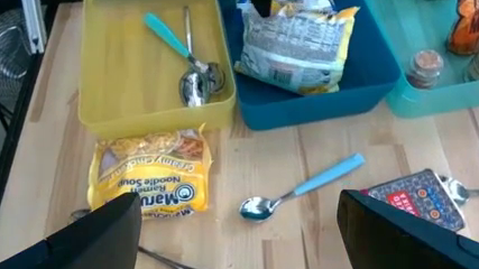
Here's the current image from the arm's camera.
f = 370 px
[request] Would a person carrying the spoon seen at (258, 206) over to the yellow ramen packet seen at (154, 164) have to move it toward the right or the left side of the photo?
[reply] left
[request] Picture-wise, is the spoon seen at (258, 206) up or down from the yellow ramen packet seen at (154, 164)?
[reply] down
